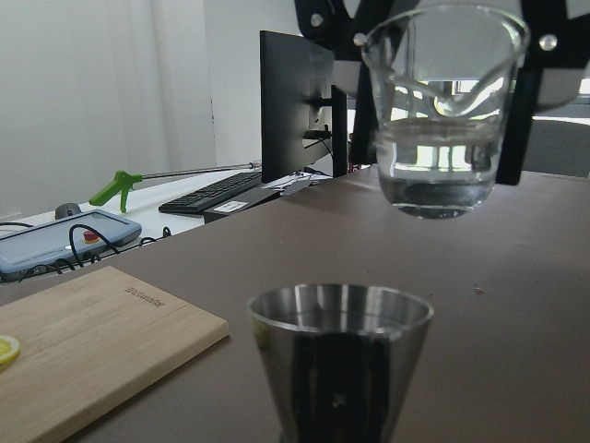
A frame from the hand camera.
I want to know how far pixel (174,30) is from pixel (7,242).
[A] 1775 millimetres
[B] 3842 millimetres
[A]
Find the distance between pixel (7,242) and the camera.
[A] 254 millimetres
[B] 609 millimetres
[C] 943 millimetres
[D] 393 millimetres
[C]
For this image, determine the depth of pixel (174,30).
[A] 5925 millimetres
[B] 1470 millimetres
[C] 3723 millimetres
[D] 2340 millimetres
[D]
